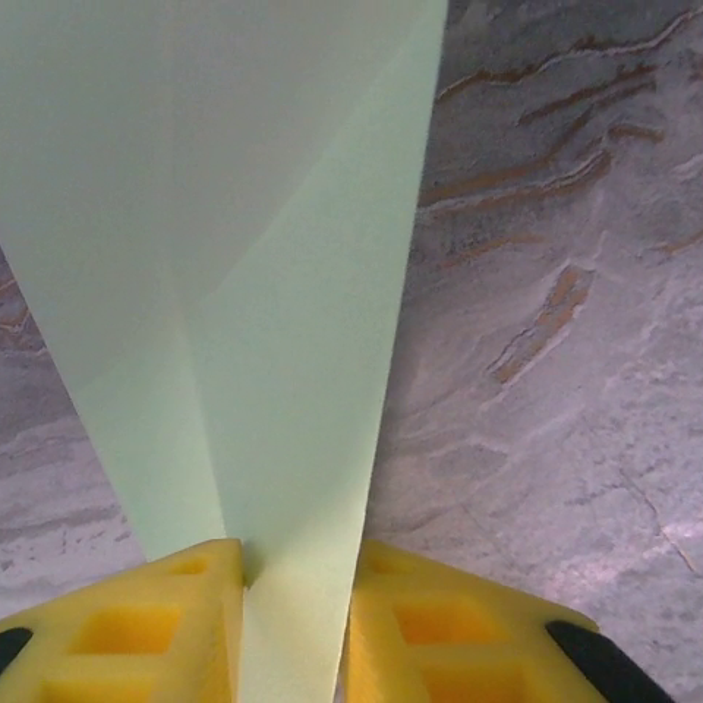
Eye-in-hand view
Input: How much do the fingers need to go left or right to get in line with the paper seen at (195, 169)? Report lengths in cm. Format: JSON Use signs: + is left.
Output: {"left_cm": 1.7}
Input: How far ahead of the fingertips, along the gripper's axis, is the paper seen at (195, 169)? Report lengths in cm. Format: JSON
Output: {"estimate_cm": 4.6}
